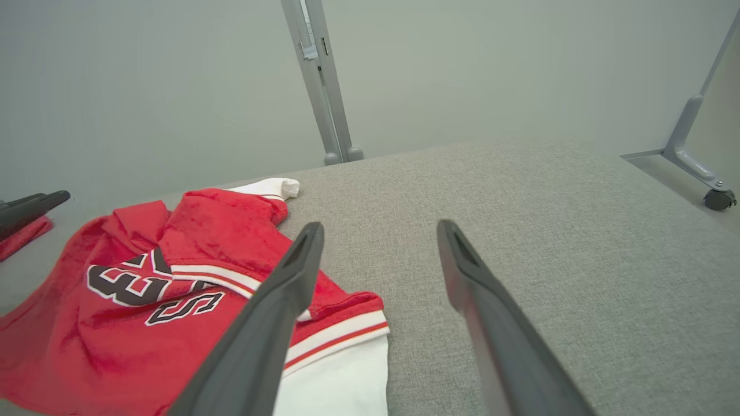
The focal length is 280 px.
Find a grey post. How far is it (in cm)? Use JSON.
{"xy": [324, 86], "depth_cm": 67.1}
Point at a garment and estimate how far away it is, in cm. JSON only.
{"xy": [116, 335], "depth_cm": 23.7}
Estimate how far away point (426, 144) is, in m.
0.783
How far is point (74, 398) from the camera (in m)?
0.190
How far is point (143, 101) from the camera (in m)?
0.647
